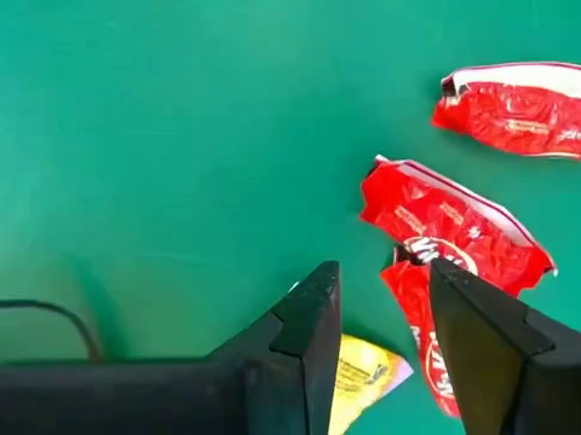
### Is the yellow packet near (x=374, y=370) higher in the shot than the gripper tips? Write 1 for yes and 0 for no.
0

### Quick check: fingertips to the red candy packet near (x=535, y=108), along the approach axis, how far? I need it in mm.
about 58 mm

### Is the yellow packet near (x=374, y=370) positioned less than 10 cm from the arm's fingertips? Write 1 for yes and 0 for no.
1

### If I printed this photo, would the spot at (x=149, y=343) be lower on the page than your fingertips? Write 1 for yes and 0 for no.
1

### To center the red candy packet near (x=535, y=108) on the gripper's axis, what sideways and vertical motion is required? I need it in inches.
right 2.4 in, up 1.6 in

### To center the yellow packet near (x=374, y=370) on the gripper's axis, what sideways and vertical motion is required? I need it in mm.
right 2 mm, down 70 mm

